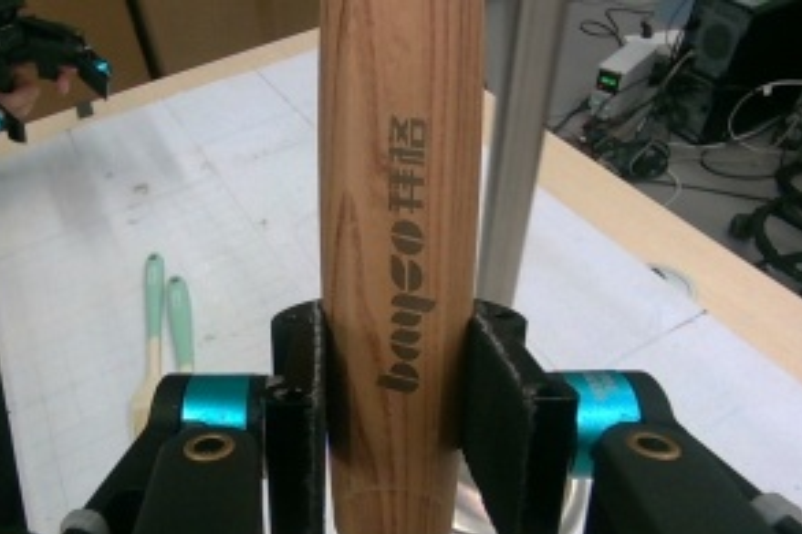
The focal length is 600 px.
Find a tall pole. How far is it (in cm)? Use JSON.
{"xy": [524, 138], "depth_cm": 20.6}
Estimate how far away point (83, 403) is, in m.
0.455
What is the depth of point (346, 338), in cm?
9.3
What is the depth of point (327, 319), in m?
0.097
